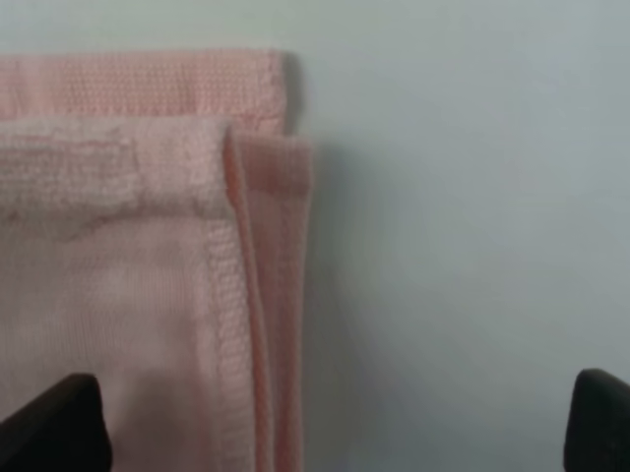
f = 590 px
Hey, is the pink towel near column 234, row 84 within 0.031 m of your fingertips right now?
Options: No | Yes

No

